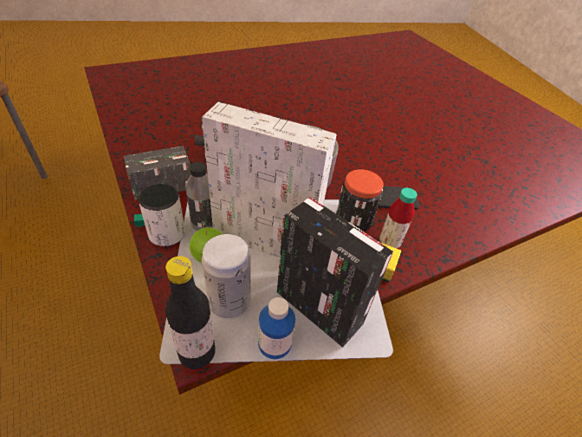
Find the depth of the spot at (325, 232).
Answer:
0.563 m
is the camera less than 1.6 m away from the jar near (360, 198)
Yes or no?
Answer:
yes
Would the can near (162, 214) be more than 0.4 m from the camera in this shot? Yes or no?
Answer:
yes
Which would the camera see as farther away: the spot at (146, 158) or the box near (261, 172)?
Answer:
the spot at (146, 158)
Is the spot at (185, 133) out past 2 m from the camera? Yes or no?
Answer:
no
